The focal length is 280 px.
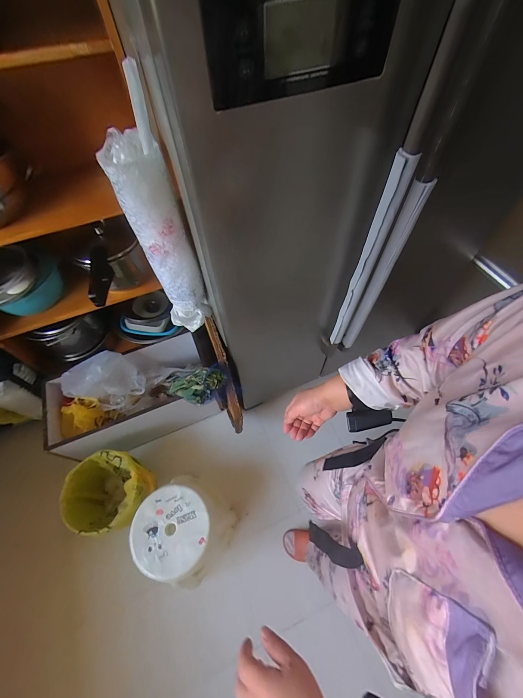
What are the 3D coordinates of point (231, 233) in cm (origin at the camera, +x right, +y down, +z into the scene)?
(-10.5, -39.9, 98.3)

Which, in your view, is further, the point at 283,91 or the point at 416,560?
the point at 283,91

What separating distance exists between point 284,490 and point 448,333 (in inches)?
41.71

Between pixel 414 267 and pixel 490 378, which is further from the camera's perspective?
pixel 414 267

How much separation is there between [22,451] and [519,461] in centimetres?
196.6

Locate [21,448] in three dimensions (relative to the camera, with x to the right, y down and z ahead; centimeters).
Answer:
(-124.9, 51.7, 147.5)

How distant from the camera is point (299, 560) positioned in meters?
1.078

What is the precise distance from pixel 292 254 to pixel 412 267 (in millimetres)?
461

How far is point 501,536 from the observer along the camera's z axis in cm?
19.1

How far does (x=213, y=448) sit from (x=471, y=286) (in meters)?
1.270

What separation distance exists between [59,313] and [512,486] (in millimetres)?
1273

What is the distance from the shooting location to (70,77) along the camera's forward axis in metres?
0.692

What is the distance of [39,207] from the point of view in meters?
0.837

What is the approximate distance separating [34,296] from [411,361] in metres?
1.174

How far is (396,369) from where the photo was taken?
413 millimetres

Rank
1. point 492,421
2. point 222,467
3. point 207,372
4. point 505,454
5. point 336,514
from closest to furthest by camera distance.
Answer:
point 505,454, point 492,421, point 336,514, point 207,372, point 222,467

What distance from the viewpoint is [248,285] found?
1162 millimetres

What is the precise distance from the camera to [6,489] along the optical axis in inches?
53.02

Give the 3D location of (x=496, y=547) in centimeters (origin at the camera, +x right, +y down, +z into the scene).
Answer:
(15.2, 12.9, 18.3)

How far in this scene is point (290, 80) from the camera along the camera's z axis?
14.37 inches

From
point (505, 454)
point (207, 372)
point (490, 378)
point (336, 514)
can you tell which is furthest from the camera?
point (207, 372)

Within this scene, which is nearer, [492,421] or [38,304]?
[492,421]

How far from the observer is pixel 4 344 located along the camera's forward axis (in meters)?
1.021
